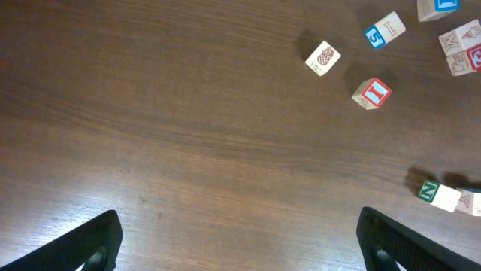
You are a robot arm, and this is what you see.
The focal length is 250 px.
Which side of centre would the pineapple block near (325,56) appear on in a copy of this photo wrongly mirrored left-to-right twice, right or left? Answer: Right.
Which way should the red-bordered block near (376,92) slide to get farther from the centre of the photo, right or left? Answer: Right.
